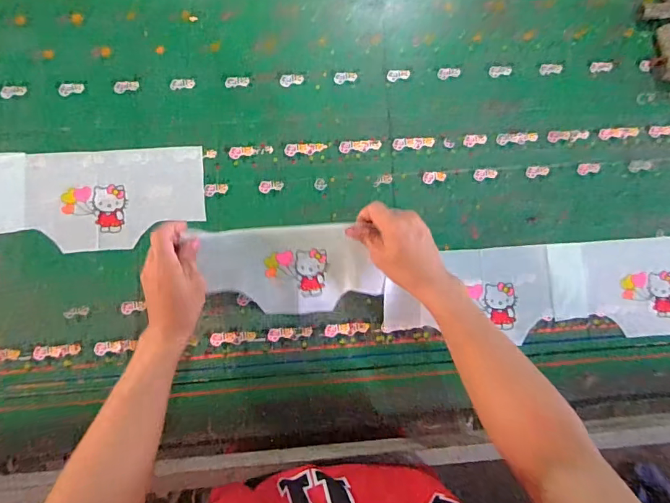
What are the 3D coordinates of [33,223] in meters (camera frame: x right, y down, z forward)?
(-0.406, -0.037, 0.592)

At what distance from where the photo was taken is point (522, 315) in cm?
63.8

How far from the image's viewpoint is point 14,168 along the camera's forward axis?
59.5 centimetres

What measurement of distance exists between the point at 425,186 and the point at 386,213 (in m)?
0.126

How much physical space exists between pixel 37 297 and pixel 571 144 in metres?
0.769

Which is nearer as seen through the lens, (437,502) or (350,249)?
(437,502)

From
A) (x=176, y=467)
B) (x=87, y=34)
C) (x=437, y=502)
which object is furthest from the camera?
(x=87, y=34)

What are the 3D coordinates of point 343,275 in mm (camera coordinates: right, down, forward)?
(11, 32, 604)

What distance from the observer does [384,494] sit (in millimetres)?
477

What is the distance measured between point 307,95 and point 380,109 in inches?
4.16

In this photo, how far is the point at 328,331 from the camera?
61.3cm

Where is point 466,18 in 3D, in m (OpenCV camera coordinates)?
(0.191, -0.340, 0.667)

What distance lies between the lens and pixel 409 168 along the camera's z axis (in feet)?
2.098

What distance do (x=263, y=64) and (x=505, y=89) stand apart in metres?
0.351

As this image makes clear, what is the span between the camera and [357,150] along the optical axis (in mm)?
635

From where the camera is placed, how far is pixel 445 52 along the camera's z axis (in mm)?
662

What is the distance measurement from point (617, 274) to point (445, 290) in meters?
0.303

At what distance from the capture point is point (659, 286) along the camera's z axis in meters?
0.660

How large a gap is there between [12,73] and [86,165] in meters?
0.170

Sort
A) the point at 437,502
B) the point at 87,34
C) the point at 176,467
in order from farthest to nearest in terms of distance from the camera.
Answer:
the point at 87,34 > the point at 176,467 > the point at 437,502

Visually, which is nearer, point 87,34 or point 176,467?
point 176,467

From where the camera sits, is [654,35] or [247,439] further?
[654,35]

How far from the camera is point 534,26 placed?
67.1cm
